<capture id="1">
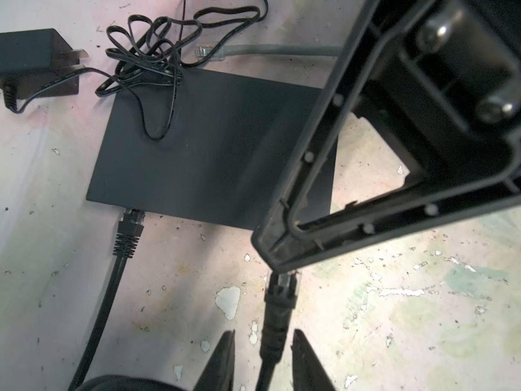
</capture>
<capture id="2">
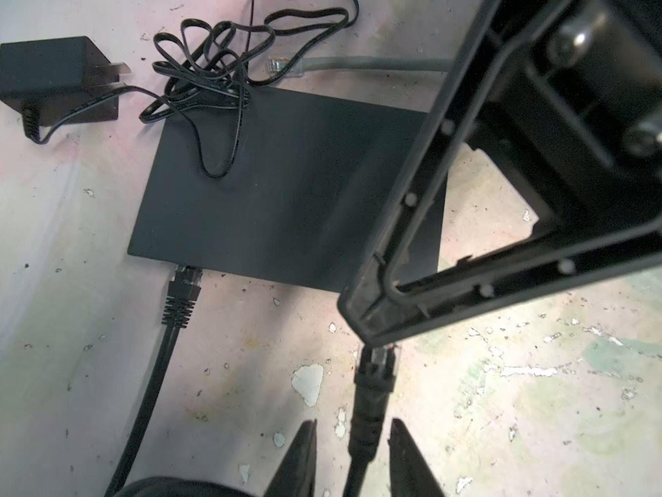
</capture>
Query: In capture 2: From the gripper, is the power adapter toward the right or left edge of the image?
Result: left
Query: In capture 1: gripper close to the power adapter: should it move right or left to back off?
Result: right
